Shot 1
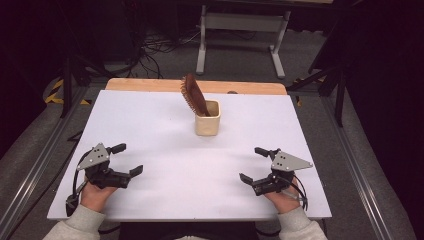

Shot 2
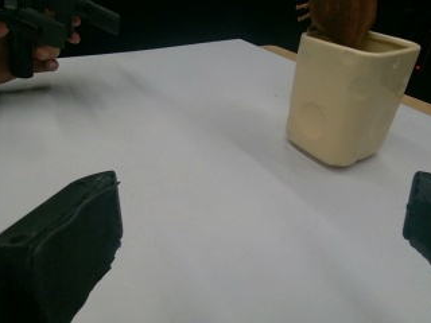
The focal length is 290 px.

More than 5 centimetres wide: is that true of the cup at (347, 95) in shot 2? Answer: Yes
